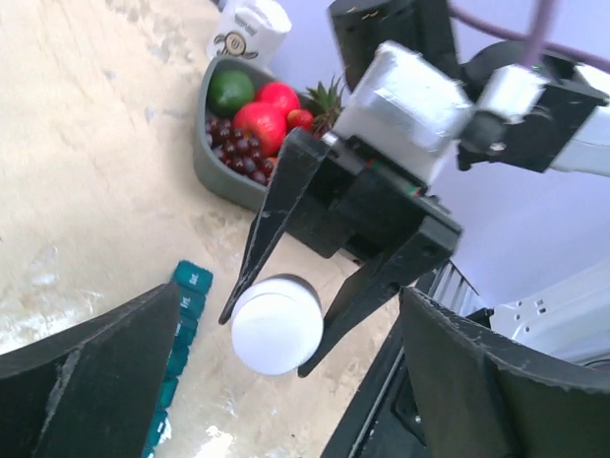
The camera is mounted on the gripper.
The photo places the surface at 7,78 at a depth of forty-one centimetres.
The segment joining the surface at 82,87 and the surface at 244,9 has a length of twenty-seven centimetres.
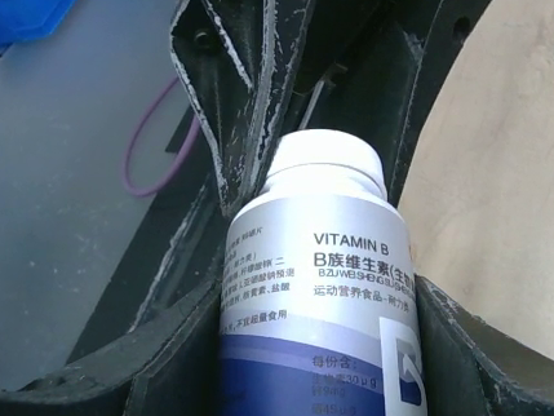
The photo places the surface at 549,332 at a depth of thirty centimetres.
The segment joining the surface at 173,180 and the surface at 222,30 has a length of thirty-three centimetres.
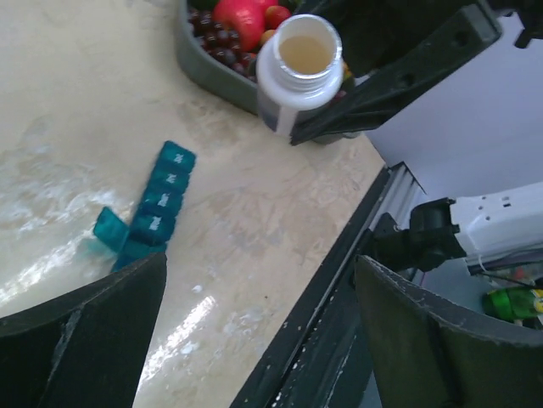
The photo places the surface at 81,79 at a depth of thirty-six centimetres.
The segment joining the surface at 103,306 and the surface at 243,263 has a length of thirty-one centimetres.
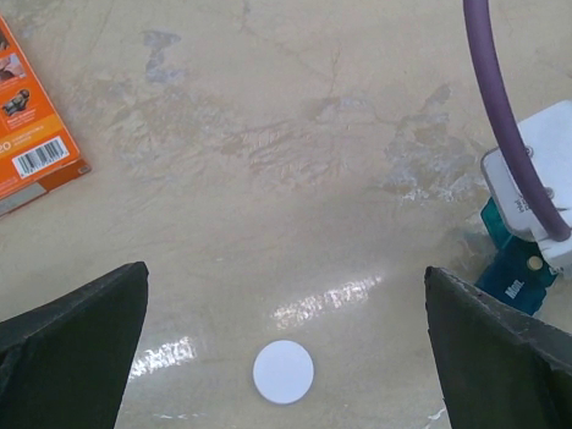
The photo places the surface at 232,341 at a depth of thirty-two centimetres.
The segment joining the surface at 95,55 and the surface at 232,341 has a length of twenty-six centimetres.
